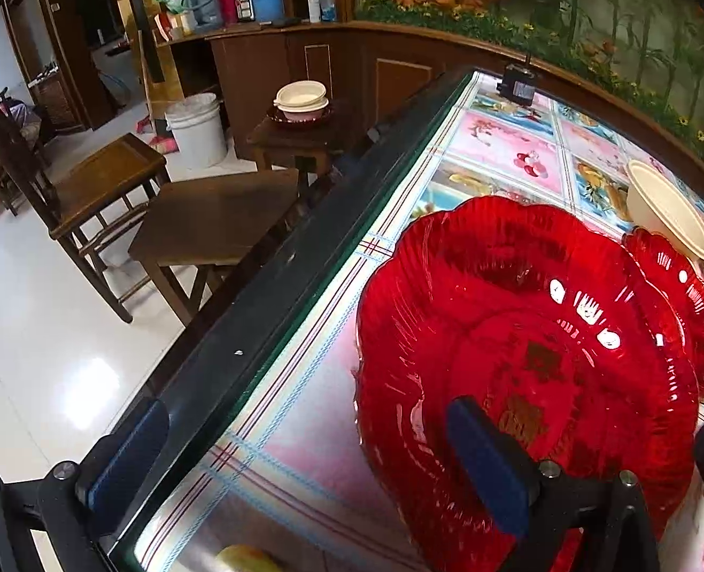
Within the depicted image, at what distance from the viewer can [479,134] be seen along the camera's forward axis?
320 millimetres

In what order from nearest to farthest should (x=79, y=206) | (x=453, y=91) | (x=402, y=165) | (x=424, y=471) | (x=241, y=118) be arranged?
(x=424, y=471), (x=402, y=165), (x=453, y=91), (x=79, y=206), (x=241, y=118)

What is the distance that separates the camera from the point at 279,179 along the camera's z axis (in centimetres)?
71.2

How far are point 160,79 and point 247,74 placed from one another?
759 millimetres

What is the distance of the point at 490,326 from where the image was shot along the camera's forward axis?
17.3 cm

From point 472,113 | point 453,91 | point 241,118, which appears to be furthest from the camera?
point 241,118

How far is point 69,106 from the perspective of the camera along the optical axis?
2074mm

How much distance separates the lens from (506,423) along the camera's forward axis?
0.139 m

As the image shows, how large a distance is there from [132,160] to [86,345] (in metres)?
0.706

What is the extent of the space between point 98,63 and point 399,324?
176.06 inches

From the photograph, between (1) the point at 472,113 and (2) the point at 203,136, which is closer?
(1) the point at 472,113

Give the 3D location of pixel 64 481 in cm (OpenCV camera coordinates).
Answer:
(-6.5, 4.6, 4.4)

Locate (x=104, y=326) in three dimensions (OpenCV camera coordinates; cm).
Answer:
(-91.9, 14.4, 97.4)

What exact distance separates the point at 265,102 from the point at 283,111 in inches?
22.69

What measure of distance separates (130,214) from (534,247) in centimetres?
101.7

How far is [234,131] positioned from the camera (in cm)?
148.5

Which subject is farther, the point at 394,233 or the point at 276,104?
the point at 276,104

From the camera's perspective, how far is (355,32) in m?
1.041

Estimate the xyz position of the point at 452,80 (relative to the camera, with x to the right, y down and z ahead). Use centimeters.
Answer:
(17.6, -33.5, 44.8)

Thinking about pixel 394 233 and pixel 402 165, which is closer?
pixel 394 233

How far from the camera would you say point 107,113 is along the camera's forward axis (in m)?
2.407

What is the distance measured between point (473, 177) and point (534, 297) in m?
0.127

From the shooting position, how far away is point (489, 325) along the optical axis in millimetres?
173
